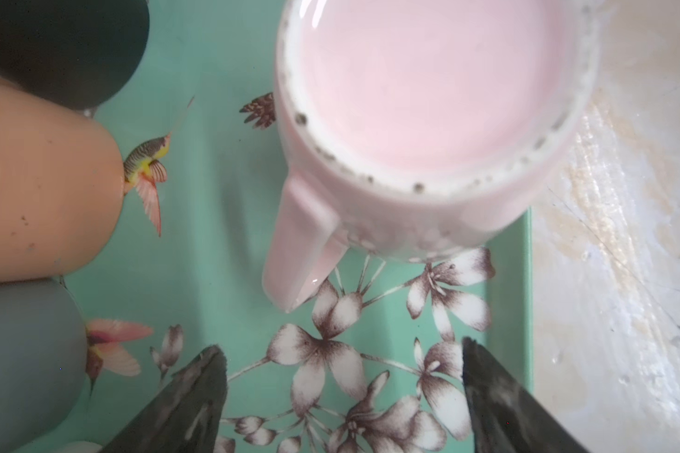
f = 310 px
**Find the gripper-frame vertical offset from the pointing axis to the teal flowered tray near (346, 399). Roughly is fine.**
Down: 6 cm.

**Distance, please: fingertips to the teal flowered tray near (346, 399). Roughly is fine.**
6 cm.

